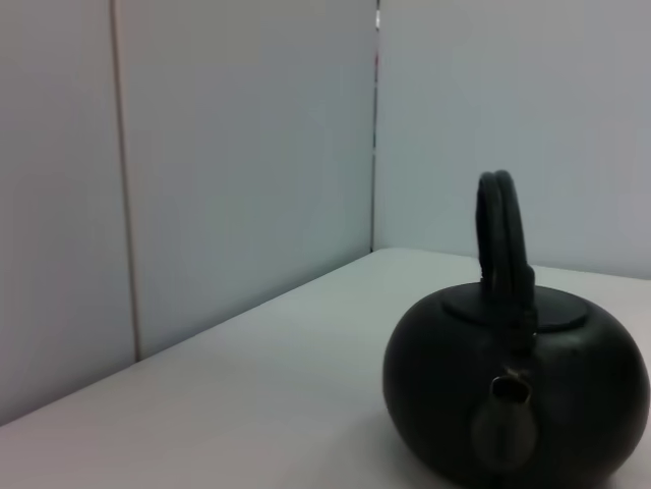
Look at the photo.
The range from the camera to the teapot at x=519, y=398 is 22.9 centimeters.
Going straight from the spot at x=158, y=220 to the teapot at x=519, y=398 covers 32.3 centimeters.
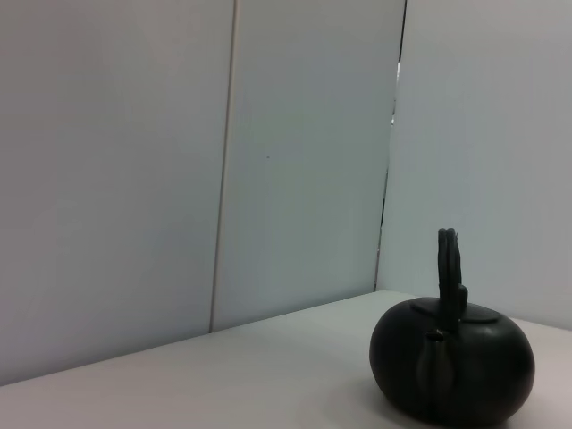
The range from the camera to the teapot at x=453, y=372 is 39.7 centimeters.
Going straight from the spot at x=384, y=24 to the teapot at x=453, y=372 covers 61.6 centimeters.
